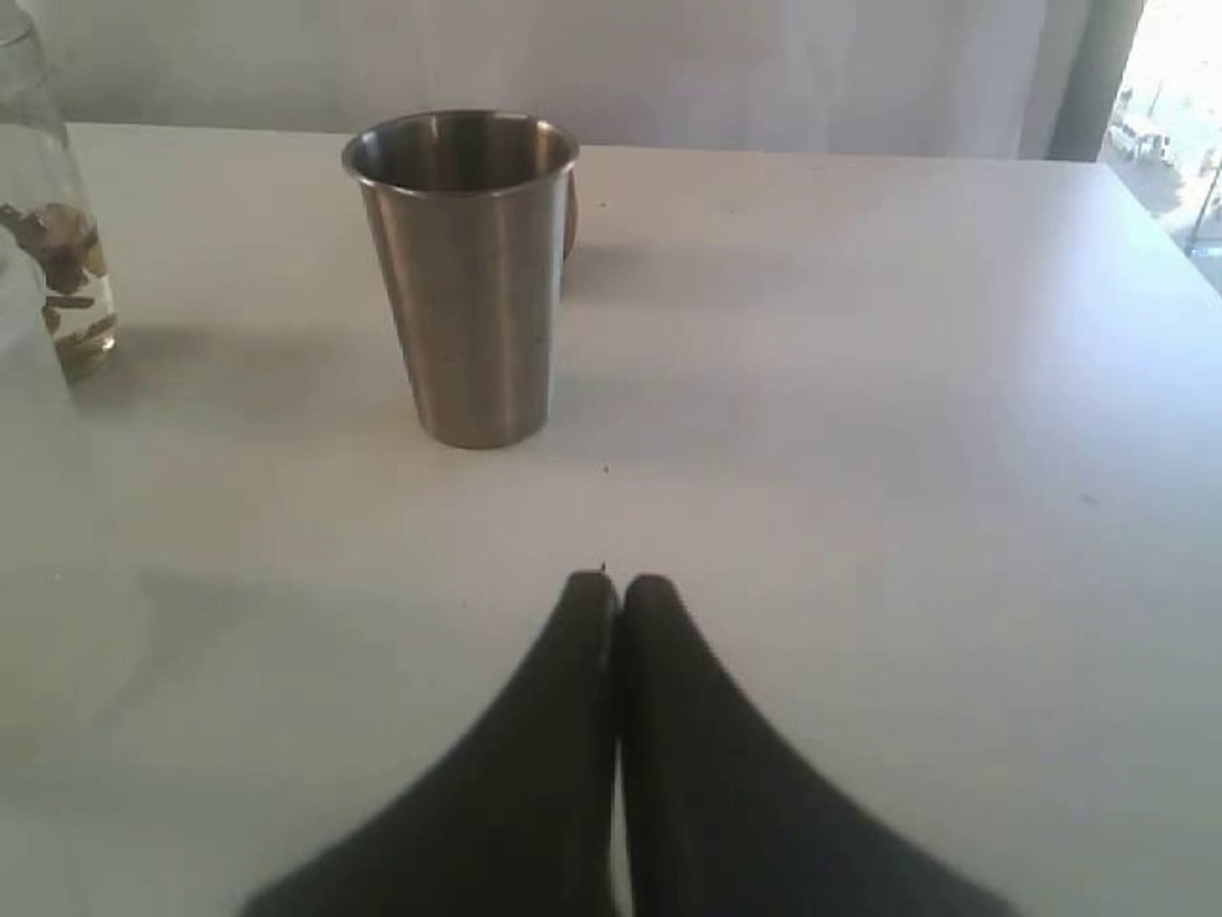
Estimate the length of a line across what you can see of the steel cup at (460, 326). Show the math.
Real span ~ 14.0 cm
Endpoints: (460, 111), (460, 447)
Span in pixels = 447 - 111 = 336 px
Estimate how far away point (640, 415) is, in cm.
42.9
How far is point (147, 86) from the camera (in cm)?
75.6
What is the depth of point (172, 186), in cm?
65.7
